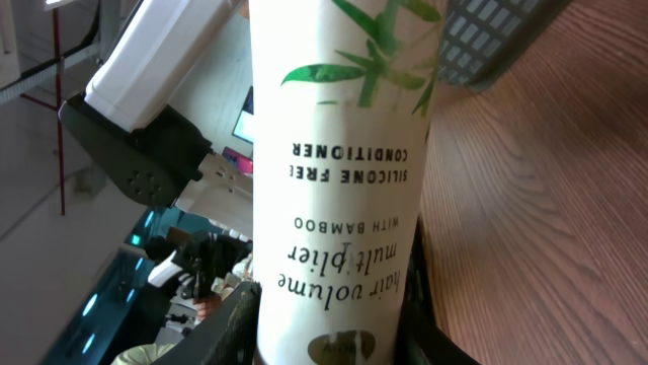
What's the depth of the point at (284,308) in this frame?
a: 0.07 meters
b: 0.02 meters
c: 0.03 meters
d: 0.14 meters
a
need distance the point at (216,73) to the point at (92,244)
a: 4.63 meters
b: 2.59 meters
b
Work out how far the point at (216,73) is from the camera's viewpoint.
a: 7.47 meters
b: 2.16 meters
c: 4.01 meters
c
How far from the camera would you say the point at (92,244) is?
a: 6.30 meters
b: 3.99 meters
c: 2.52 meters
b
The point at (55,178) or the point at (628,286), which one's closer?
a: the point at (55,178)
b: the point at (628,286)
b
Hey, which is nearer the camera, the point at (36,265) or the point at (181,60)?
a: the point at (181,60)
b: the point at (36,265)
a
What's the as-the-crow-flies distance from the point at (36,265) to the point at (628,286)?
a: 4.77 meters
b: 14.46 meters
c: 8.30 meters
a
